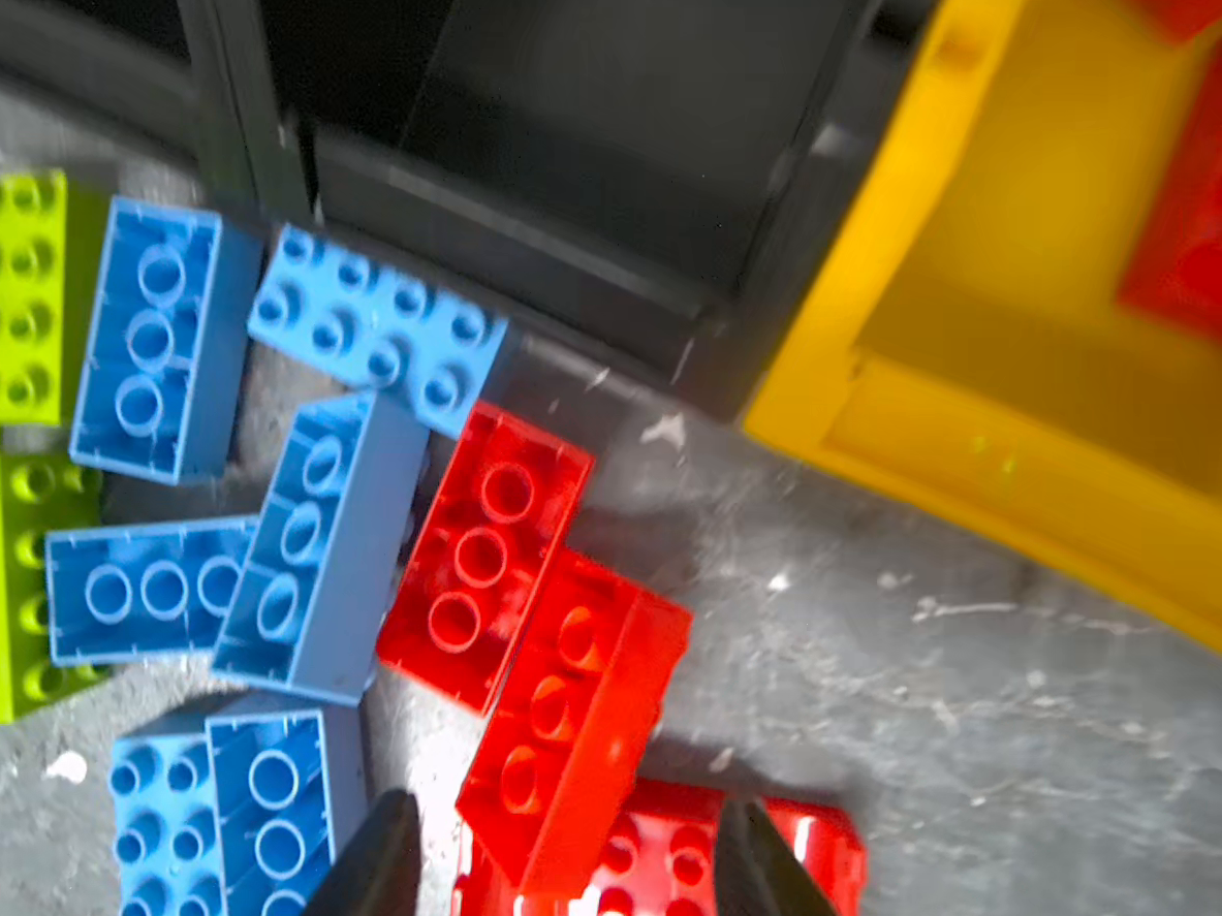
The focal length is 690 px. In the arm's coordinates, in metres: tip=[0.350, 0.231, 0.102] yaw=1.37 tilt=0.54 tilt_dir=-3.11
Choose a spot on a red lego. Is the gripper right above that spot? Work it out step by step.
Red lego: pixel (571, 699)
Going straight down, the gripper lands at: (597, 695)
Offset right in the image ≈ -0.006 m
Offset up in the image ≈ -0.003 m
Image right, in the arm's axes = (cos(yaw), sin(yaw)) = (cos(1.37), sin(1.37)) = (0.199, 0.980)
Image up, in the arm's axes = (-sin(yaw), cos(yaw)) = (-0.980, 0.199)
Move = offset right × image right + offset up × image up = -0.006 × (0.199, 0.980) + (-0.003) × (-0.980, 0.199) = (0.002, -0.006) m
Target = tip + move = (0.350, 0.231) + (0.002, -0.006) = (0.352, 0.225) m
Distance to move = √(0.002² + (-0.006)²) = 0.006 m
Lined up (within 0.02 m)? 0.006 < 0.02, so yes
